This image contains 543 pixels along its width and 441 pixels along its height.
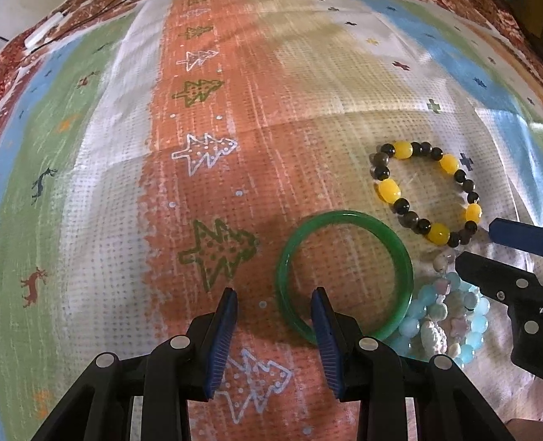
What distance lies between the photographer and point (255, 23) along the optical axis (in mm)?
235

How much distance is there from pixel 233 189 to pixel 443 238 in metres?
0.126

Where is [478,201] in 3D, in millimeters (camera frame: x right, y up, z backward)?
(141, 15, -132)

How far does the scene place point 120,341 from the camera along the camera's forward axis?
103 mm

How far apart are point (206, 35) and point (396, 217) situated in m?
0.268

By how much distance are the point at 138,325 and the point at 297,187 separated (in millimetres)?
114

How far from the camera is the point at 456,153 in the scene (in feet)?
0.505

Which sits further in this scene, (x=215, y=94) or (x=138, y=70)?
(x=138, y=70)

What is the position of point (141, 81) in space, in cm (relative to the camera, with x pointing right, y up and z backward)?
(-12.4, 13.5, -19.5)

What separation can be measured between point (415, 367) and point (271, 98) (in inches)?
7.17

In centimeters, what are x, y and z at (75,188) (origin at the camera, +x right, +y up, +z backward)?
(-14.1, 2.5, -14.2)

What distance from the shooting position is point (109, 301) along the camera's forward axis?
0.367ft

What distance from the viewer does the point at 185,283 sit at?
0.394ft

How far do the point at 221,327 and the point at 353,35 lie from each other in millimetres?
307

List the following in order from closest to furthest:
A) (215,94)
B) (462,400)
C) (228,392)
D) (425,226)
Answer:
(462,400) < (228,392) < (425,226) < (215,94)

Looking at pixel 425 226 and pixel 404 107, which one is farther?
pixel 404 107

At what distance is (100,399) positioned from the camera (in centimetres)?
4.5

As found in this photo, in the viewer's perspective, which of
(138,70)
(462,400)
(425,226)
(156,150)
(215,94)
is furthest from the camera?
(138,70)

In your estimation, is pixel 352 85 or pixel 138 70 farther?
pixel 138 70

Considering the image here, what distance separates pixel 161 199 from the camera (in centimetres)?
13.9

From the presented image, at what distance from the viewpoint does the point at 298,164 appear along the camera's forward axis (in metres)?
0.149

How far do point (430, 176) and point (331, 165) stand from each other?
7.0 cm

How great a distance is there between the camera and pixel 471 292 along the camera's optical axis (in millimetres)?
111
